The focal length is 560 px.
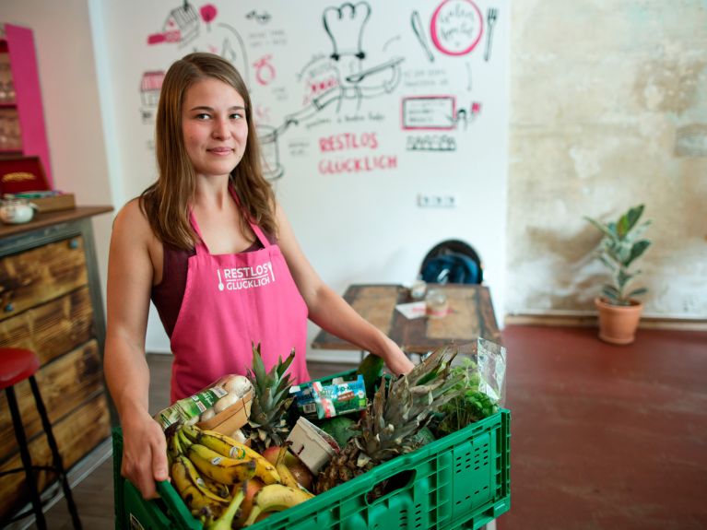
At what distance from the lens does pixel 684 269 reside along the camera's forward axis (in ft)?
14.9

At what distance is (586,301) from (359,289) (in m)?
2.38

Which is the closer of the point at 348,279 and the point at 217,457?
the point at 217,457

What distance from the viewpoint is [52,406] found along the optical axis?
9.30 feet

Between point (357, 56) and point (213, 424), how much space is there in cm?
340

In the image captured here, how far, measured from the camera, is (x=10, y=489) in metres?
2.59

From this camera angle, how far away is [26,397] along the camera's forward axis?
269 centimetres

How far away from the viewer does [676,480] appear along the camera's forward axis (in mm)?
2713

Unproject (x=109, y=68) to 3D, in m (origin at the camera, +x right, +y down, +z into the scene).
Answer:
(-1.88, -1.51, 4.32)

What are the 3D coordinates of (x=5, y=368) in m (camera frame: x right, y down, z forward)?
(-1.32, 0.39, 2.13)

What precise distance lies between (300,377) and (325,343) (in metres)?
0.88

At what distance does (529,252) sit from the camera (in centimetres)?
478

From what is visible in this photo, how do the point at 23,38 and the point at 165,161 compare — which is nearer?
the point at 165,161

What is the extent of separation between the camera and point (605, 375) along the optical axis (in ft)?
12.6

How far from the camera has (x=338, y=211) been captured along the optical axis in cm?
425

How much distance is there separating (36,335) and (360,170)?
7.77 feet

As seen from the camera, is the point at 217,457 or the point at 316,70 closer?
the point at 217,457

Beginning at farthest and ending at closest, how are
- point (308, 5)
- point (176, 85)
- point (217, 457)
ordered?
point (308, 5) → point (176, 85) → point (217, 457)

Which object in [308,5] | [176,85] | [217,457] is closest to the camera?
[217,457]

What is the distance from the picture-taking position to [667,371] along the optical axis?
3855 mm

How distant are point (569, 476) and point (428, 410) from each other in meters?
2.17

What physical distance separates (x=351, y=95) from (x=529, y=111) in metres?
1.51

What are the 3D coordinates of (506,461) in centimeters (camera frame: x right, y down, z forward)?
(30, 38, 109)
